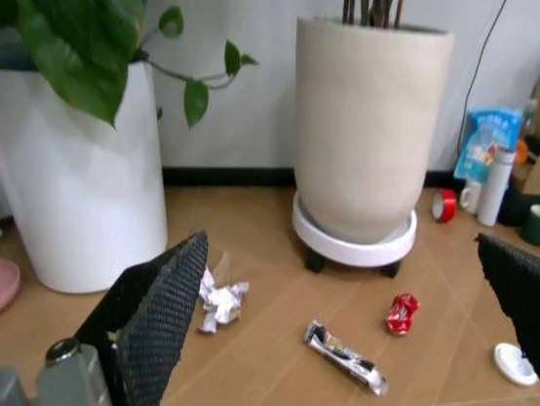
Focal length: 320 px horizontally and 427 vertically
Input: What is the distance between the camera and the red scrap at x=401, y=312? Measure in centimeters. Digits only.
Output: 78.8
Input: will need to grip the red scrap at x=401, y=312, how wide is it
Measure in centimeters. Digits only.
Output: 5.8
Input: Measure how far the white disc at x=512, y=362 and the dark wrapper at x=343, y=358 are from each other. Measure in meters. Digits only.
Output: 0.411
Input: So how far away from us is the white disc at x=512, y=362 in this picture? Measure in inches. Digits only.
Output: 29.3
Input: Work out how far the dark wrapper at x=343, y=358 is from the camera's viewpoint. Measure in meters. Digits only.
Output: 0.691
